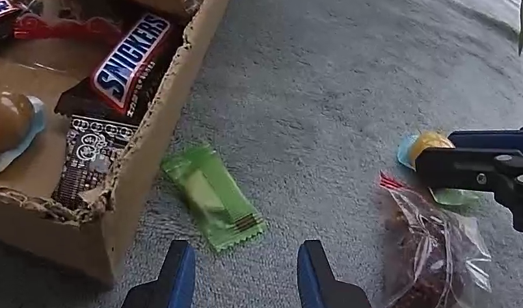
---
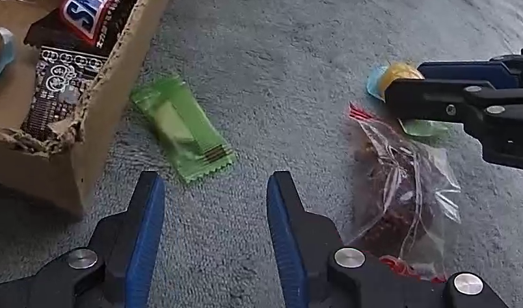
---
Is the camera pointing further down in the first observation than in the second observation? No
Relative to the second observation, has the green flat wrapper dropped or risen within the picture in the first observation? Dropped
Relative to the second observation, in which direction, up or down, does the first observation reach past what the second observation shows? Up
